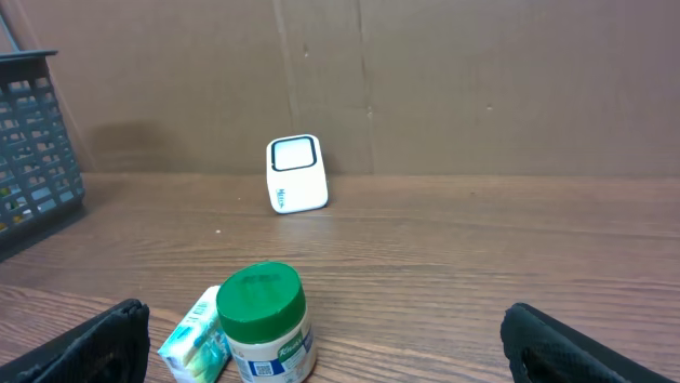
How far does the camera sit from pixel (197,296) (inches)?
Answer:
15.6
Is pixel (664,300) more than 8 in from where the picture was taken? Reply YES or NO.
Answer:
YES
What's the depth of pixel (333,117) in this frame (inches)?
Answer:
25.0
What depth would a depth sensor at the camera report for pixel (278,208) (inches)?
Answer:
21.4
Check whether pixel (304,111) lies at a greater depth than pixel (480,245). Reply YES or NO.
Answer:
YES
From this vantage point, how far off is pixel (562,239) (inches)?
Answer:
16.2
Could you tell me how far apart pixel (562,239) and pixel (197,296) really are (inches)?
Answer:
16.9
